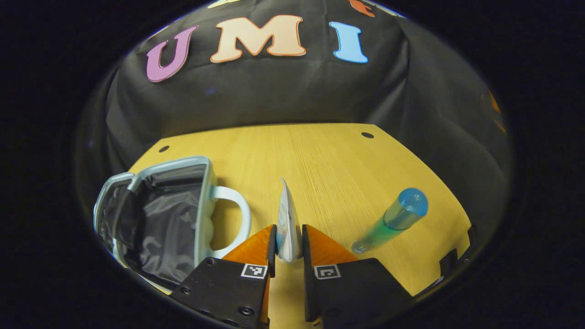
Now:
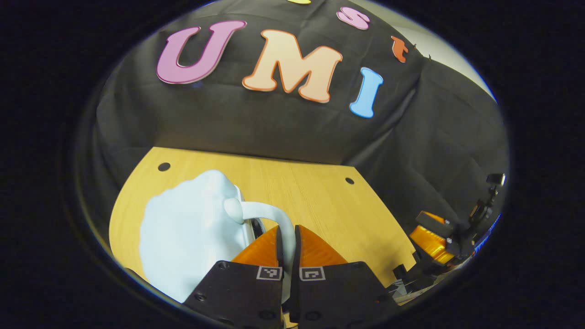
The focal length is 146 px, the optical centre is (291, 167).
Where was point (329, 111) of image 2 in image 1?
[311, 62]
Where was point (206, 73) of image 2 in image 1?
[181, 64]
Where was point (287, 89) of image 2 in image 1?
[254, 53]
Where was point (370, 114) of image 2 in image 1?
[363, 59]
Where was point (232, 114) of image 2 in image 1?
[213, 89]
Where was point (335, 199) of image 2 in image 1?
[343, 156]
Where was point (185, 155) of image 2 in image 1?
[183, 137]
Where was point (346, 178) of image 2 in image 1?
[363, 133]
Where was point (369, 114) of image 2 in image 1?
[362, 60]
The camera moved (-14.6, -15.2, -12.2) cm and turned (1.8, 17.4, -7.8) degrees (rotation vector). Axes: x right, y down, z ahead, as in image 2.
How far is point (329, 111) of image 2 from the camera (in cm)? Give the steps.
In image 1: (311, 62)
Lens distortion: too large to triangulate
Depth ≈ 52.3 cm
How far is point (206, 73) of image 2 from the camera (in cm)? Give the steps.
In image 1: (181, 64)
Lens distortion: too large to triangulate
Depth ≈ 29.5 cm
